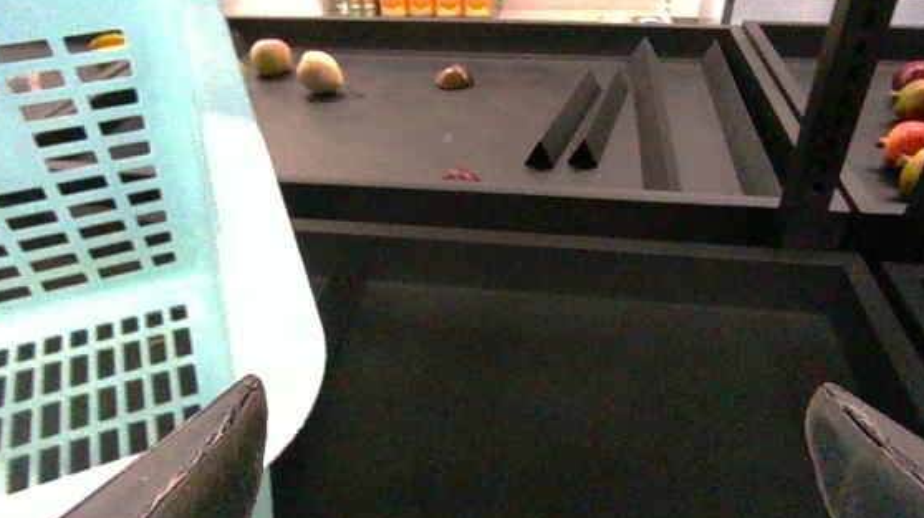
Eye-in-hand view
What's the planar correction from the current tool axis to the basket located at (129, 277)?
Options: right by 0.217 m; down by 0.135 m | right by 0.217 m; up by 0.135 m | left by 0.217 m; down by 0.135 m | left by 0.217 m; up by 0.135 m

left by 0.217 m; down by 0.135 m

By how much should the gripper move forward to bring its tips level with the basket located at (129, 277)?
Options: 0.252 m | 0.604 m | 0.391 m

0.252 m

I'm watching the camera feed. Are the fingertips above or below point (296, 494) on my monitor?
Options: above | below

above

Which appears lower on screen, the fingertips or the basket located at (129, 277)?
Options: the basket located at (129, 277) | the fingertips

the fingertips

